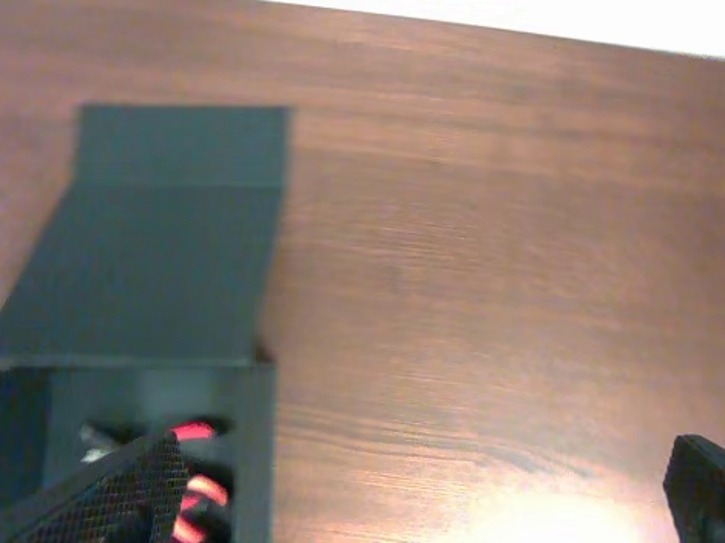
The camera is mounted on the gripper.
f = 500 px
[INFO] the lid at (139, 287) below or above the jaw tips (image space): above
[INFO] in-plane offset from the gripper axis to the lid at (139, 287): 9 in to the left, 4 in down
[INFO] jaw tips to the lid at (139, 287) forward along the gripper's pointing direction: 11 in
